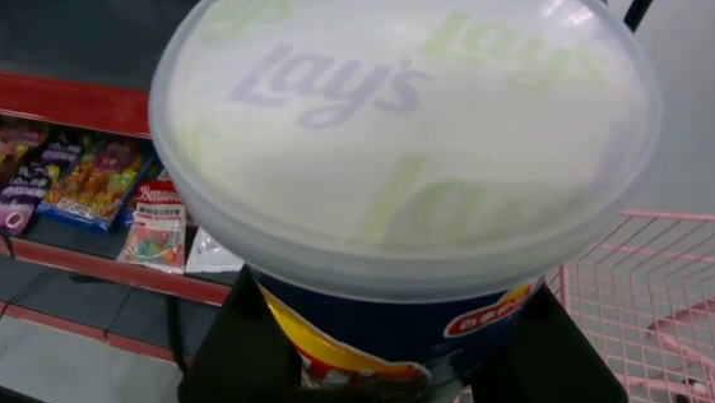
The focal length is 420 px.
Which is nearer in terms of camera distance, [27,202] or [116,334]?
[27,202]

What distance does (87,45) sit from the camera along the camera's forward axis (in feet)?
1.24

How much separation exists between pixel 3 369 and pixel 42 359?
10.6 centimetres

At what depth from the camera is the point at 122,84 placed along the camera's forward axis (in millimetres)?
339

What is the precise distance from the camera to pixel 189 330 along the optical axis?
1.05m

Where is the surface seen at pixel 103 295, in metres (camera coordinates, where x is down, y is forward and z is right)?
(0.257, 1.110, -0.696)

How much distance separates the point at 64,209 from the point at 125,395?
0.57 meters

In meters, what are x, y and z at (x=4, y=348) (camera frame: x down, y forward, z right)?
(0.410, 1.114, -0.983)

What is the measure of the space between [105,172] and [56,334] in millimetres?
650

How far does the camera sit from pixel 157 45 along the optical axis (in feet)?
1.22

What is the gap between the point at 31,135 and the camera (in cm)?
85.4

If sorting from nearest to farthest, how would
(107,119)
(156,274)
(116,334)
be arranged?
1. (107,119)
2. (156,274)
3. (116,334)

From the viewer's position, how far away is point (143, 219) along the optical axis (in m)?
0.73

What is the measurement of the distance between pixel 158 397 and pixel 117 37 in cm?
97.1

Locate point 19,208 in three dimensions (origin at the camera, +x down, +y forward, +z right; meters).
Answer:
(0.013, 0.768, -0.645)

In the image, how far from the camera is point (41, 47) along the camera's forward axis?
378mm

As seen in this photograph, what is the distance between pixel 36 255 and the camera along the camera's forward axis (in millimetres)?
760

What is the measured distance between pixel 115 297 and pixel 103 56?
0.94 meters

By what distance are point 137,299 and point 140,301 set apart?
1.5 cm

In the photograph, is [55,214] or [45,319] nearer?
[55,214]

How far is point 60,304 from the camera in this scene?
43.45 inches

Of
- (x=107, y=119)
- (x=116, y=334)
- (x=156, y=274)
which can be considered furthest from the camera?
(x=116, y=334)

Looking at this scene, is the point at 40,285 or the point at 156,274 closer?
the point at 156,274
